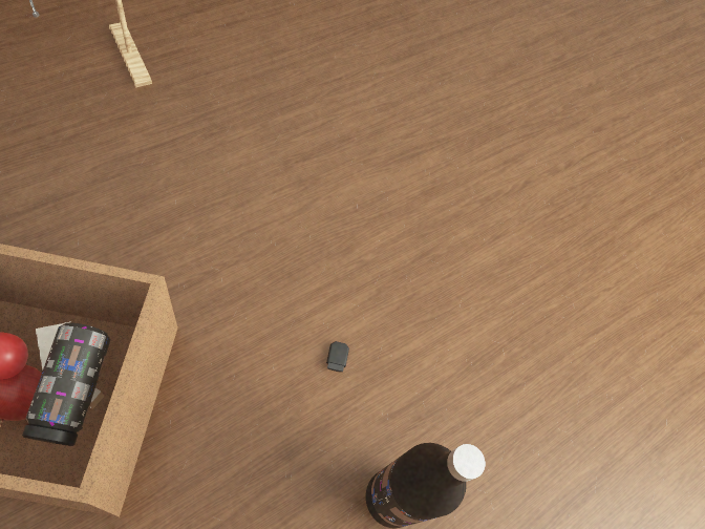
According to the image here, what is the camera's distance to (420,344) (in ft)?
2.944

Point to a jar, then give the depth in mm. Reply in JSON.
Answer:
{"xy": [66, 384], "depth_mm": 639}

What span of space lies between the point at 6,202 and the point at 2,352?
0.334 meters

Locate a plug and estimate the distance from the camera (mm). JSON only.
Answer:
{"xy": [337, 356], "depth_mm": 853}

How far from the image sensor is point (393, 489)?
0.636 m

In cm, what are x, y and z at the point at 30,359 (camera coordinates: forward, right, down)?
(78.5, -44.5, 13.1)

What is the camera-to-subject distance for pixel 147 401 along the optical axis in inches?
29.24

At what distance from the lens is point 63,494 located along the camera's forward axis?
0.569 meters

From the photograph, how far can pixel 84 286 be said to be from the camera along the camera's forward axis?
2.376 ft

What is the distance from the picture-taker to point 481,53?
123.6cm

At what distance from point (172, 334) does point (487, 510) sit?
1.651ft

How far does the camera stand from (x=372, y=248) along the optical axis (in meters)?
0.964

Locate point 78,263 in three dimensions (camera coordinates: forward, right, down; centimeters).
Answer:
(68.5, -33.1, -0.1)

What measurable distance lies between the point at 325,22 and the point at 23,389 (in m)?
0.900

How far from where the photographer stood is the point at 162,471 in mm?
750

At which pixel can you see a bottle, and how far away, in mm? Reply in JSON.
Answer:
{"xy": [423, 484], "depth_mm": 585}

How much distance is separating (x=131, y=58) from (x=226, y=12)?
0.231m
